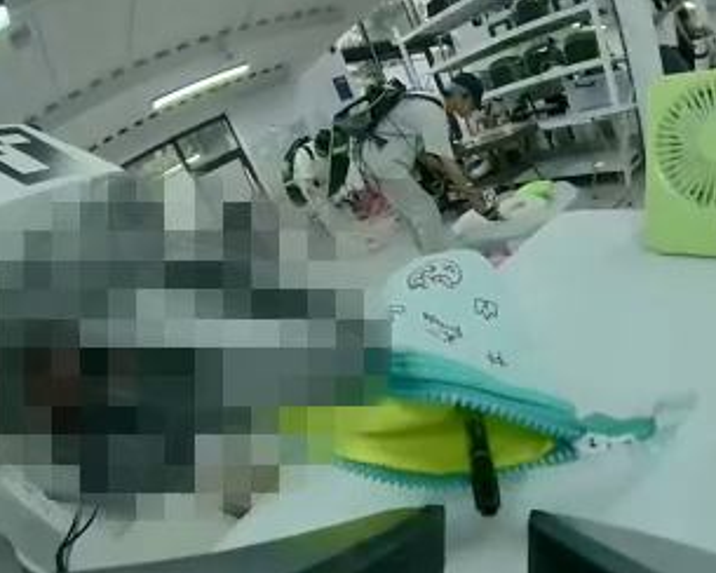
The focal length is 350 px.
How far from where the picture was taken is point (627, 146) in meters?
2.232

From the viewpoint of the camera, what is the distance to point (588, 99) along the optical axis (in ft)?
7.495

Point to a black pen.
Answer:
(482,463)

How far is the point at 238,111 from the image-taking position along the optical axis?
19.108ft

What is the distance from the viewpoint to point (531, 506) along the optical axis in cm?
13.4

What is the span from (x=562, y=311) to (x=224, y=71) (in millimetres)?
5562

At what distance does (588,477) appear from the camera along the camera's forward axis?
128 mm

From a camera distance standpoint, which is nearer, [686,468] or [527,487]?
[686,468]

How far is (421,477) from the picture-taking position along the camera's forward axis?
0.155 meters

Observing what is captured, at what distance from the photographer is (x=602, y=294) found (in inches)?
9.40

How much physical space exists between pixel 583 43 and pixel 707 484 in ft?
10.212

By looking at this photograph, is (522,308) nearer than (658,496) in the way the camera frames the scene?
No

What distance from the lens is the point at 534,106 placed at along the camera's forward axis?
10.295ft

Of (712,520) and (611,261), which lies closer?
(712,520)

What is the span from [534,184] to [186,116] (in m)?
5.374

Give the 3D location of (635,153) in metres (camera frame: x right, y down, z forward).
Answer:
(2.197, -1.240, 2.343)

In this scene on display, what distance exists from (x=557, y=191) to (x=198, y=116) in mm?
5564

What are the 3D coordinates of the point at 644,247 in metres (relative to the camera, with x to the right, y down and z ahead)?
(0.260, -0.047, 0.262)
